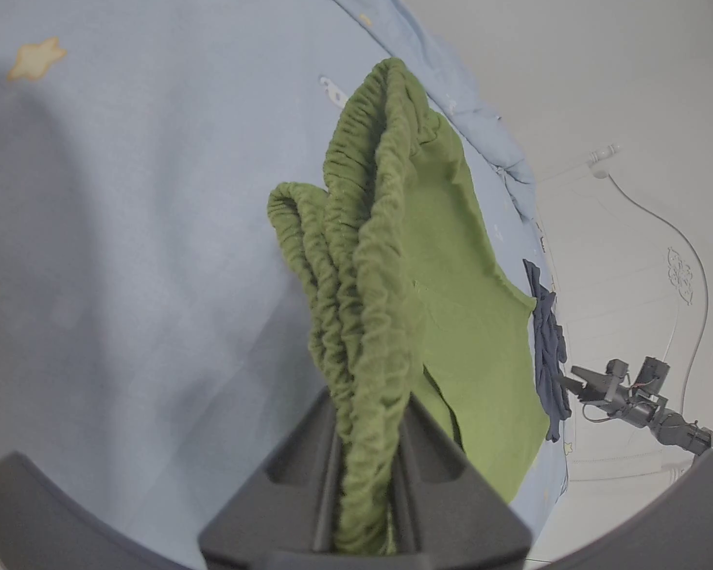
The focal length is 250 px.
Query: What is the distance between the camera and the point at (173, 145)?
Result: Somewhere near 9.2 centimeters.
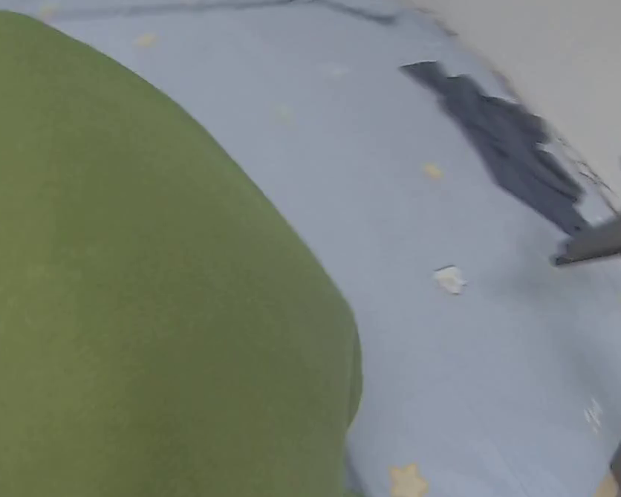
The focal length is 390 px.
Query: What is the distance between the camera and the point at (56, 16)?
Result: Somewhere near 48.7 centimeters.
